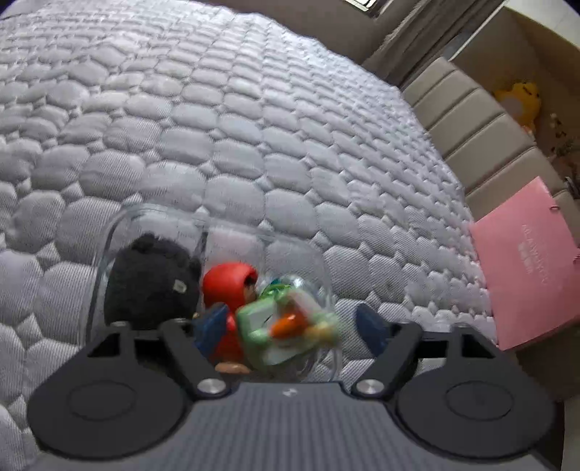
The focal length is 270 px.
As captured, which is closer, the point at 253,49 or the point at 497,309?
the point at 497,309

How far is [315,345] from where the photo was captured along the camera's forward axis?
0.17 meters

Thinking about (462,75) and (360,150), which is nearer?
(360,150)

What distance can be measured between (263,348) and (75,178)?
0.810 ft

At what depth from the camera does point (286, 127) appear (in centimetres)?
42.0

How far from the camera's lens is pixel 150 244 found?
0.16m

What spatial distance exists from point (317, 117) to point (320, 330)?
0.45 meters

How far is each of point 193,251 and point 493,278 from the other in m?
0.62

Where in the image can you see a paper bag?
(525,261)

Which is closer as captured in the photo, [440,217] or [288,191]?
[288,191]

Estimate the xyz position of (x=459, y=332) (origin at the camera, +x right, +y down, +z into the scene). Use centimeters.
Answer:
(6.3, 3.3, 8.2)

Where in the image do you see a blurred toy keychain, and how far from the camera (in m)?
[286, 326], 0.163 m

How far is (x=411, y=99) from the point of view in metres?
1.05

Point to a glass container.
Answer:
(120,232)

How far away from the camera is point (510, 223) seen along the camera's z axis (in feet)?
1.57

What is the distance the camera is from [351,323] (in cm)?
27.9

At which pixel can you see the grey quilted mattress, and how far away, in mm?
[253, 120], 390 mm

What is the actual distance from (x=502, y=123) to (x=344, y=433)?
1040 mm

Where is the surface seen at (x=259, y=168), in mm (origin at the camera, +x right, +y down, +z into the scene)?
(-39, -98, 336)

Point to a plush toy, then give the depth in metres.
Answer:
(148, 279), 0.144 metres

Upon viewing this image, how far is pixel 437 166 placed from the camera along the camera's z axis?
0.72 m

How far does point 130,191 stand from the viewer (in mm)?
233
